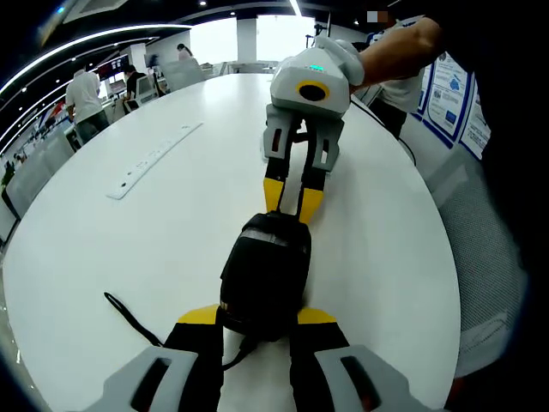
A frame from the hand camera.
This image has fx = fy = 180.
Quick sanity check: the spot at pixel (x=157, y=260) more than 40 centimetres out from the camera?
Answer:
no
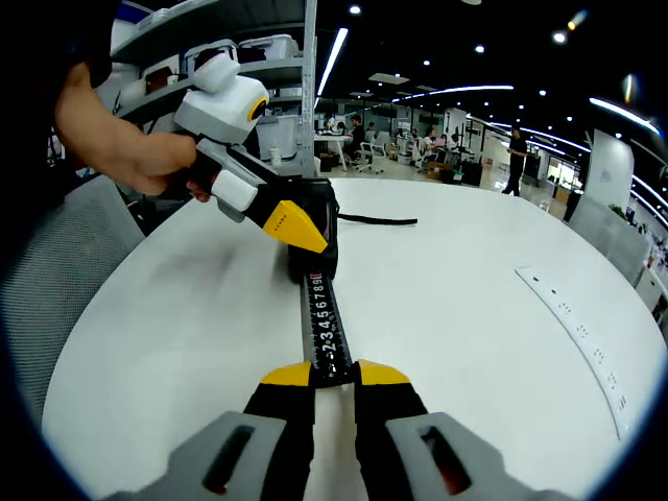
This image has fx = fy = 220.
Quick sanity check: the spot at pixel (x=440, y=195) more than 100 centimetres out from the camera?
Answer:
no
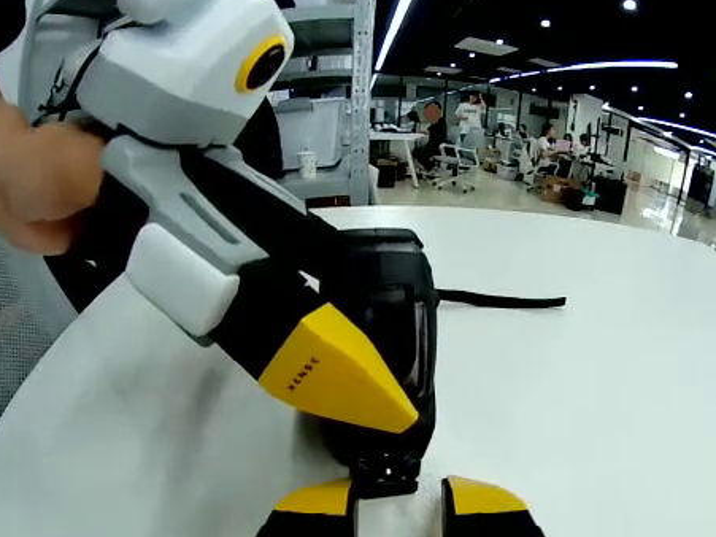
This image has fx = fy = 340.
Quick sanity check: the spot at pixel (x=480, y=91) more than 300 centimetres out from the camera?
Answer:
yes
